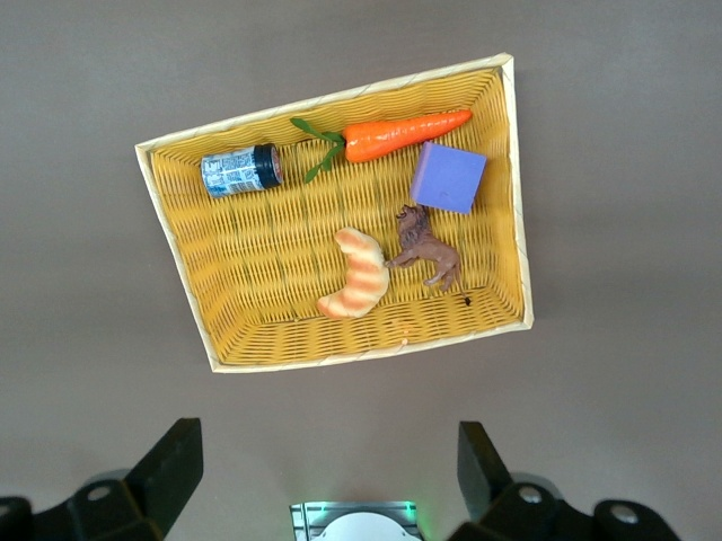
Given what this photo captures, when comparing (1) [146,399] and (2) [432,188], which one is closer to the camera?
(2) [432,188]

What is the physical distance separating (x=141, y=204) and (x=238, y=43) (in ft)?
0.74

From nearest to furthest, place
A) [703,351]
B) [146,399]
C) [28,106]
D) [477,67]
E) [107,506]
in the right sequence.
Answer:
[107,506], [477,67], [28,106], [703,351], [146,399]

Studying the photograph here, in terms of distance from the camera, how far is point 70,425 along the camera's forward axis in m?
0.65

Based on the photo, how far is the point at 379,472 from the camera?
0.65 m

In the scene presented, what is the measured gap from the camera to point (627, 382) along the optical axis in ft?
1.91

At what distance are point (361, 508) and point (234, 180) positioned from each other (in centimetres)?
52.7

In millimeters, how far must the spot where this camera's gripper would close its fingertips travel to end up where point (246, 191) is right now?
373

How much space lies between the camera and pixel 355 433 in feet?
2.06

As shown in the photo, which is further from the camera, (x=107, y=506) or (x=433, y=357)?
(x=433, y=357)

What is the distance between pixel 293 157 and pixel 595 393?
502 millimetres

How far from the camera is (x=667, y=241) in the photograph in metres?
0.52

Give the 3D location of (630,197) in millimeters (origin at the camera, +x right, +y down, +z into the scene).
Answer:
(311, -87, 506)

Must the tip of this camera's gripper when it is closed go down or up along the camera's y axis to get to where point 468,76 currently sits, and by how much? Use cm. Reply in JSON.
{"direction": "up", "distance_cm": 25.2}

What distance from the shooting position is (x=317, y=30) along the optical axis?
46.9 centimetres

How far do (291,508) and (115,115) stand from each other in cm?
60.9

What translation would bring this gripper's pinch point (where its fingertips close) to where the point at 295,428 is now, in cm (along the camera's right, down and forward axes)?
(-8.9, 16.7, 46.7)

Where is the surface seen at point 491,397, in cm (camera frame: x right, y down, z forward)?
(17.5, 17.2, 59.9)

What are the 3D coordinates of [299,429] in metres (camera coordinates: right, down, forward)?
(-0.093, 0.229, 0.631)

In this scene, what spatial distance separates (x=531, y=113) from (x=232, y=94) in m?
0.34

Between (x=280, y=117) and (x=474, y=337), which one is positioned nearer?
(x=280, y=117)

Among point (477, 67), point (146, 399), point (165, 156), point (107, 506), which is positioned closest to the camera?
point (107, 506)

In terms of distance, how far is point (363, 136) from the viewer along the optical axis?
0.46 metres

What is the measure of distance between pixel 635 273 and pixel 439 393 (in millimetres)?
292

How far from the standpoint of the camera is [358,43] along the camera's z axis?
47.1 centimetres

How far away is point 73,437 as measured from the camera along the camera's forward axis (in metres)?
0.65

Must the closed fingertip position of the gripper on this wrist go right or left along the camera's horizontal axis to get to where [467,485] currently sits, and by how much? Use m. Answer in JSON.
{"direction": "right", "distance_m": 0.043}
